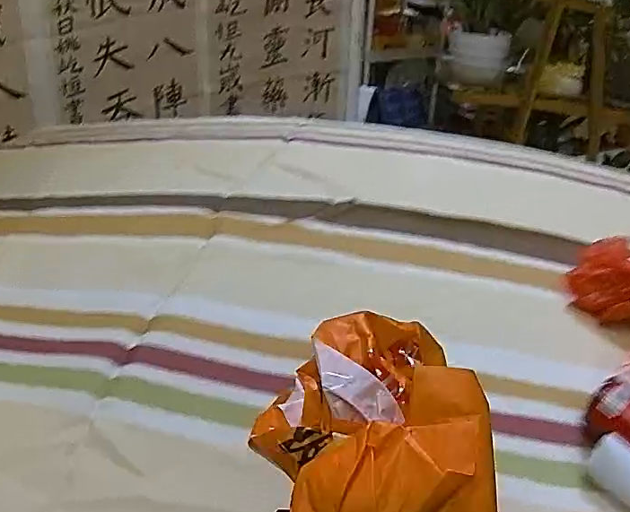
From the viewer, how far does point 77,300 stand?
266 mm

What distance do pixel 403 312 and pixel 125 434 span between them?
0.442 feet

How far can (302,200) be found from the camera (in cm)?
35.7

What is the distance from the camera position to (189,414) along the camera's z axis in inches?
7.80

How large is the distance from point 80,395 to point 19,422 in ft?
0.095

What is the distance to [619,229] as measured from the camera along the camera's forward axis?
1.114 feet

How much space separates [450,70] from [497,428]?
1.221 metres

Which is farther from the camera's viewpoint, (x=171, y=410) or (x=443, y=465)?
(x=171, y=410)

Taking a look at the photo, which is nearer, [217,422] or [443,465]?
[443,465]

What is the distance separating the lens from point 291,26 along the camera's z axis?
102.6 cm

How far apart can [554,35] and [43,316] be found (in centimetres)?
123.7

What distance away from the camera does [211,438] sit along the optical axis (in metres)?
0.188

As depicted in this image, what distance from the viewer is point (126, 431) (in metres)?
0.190

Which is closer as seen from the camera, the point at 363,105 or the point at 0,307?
the point at 0,307

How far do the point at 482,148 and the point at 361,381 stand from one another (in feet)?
1.317

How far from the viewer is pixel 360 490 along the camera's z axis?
0.284ft

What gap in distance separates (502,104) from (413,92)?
0.345 meters

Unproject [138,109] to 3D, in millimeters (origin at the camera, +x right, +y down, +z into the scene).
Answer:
(-315, -273, 934)

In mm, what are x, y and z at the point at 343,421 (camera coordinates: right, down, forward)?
(5, 32, 102)

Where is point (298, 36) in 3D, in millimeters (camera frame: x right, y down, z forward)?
(-42, -444, 1043)

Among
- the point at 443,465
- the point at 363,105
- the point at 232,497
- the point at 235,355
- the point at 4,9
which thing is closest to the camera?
the point at 443,465

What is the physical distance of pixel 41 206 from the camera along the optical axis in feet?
1.234

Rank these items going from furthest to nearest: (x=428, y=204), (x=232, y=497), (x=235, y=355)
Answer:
(x=428, y=204) > (x=235, y=355) > (x=232, y=497)
